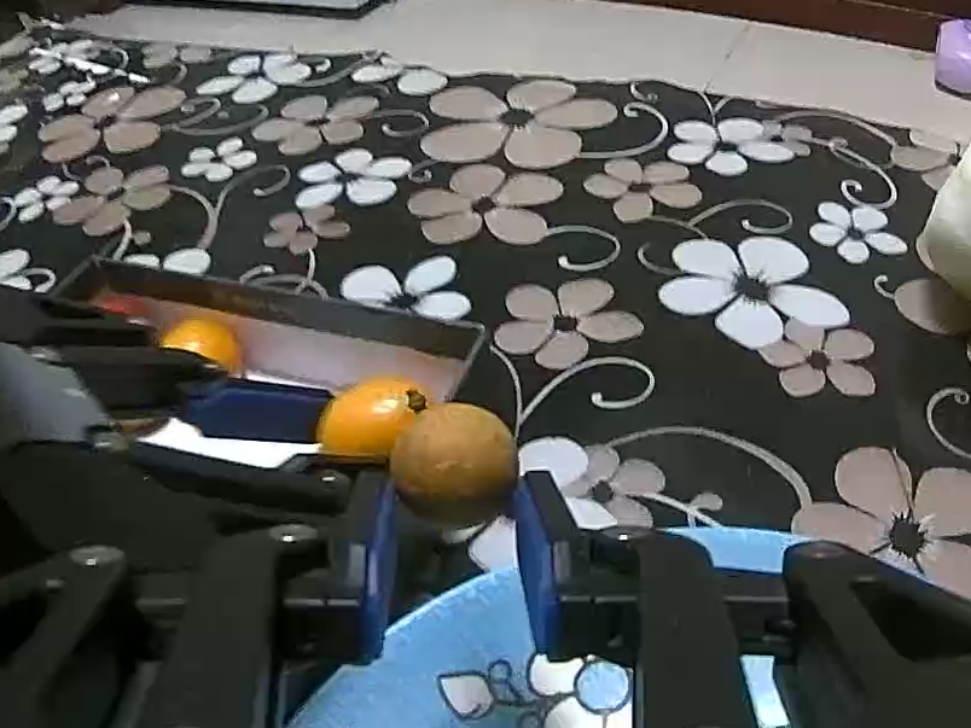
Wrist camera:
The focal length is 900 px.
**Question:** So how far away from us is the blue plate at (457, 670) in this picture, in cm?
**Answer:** approx. 21.1 centimetres

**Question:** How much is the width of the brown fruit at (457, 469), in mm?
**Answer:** approx. 21 millimetres

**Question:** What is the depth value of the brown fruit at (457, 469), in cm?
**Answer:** approx. 14.4 centimetres

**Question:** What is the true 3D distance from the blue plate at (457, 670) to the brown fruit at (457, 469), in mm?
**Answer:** approx. 95 millimetres

